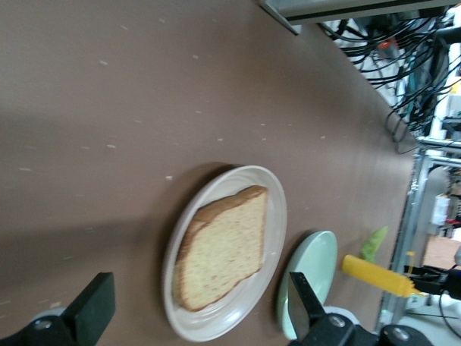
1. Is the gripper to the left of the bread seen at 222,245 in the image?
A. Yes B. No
A
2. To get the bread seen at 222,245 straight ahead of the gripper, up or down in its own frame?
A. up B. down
B
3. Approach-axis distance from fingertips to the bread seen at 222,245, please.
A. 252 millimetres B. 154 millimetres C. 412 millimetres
B
